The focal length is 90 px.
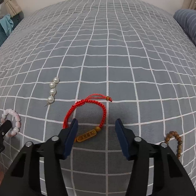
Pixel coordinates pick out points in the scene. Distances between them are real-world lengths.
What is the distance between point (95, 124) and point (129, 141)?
63 mm

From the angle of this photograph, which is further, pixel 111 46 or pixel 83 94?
pixel 111 46

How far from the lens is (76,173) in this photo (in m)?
0.10

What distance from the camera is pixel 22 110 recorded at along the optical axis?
139mm

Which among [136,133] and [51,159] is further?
[136,133]

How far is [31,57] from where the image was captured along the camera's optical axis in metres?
0.21

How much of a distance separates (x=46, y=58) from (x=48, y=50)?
0.04 m

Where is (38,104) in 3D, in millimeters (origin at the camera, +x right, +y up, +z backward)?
(-108, -11, -144)

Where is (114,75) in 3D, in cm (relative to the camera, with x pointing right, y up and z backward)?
(3.1, 4.1, -16.5)

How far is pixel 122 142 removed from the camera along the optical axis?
81mm

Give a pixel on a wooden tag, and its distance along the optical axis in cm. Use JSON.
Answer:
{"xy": [86, 136], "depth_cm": 11.8}

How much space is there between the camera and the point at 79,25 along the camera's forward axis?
0.28m

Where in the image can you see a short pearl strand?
(52, 92)

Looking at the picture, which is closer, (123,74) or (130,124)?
(130,124)

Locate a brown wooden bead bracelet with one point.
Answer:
[175, 141]

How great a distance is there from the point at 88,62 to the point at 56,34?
8.68 inches

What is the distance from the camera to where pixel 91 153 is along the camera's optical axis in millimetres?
111

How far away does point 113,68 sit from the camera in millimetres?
173

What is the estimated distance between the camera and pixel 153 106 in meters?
0.14

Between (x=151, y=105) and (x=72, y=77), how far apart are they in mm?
148

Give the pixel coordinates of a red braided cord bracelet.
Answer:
(86, 111)
